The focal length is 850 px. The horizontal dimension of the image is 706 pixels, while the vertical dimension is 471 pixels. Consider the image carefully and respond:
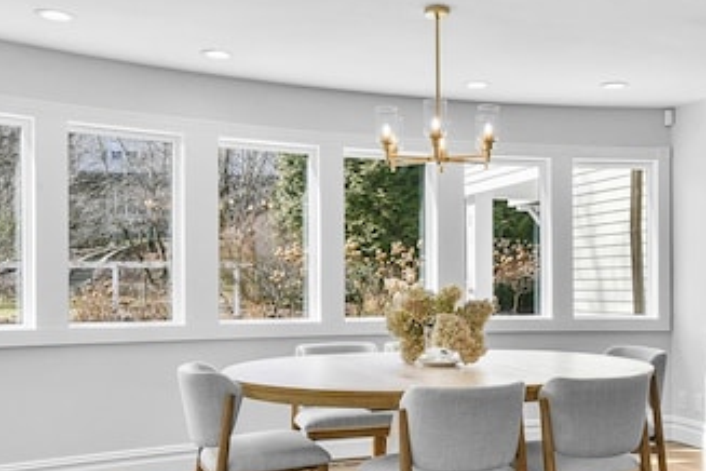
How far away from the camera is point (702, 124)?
5.98m

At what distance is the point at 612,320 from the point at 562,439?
3.24 meters

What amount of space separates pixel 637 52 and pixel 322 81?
202 centimetres

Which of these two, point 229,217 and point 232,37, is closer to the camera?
point 232,37

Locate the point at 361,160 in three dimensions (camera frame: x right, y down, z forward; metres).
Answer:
(0.07, -0.52, 6.09)

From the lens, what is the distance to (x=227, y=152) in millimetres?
5750

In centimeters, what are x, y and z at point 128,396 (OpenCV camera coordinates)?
(-134, 98, 528)

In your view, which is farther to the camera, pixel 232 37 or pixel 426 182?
pixel 426 182

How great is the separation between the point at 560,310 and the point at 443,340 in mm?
2699

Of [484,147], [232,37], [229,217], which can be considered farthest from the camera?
[229,217]

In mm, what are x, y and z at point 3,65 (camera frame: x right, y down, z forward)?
(-1902, -922, 5018)

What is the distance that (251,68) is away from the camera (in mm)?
5362

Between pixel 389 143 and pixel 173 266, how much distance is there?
88.0 inches

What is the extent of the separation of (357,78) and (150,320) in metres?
2.02

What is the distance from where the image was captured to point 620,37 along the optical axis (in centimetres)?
447

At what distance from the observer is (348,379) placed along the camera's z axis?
3.48 metres

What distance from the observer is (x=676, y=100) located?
6006mm

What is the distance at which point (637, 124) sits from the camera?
250 inches

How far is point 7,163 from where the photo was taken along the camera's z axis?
5.13 meters

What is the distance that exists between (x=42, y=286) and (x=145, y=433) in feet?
3.51

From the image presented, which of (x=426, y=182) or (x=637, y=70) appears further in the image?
(x=426, y=182)

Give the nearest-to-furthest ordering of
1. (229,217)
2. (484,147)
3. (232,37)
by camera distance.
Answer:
(484,147)
(232,37)
(229,217)

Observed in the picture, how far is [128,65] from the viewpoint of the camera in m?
5.39
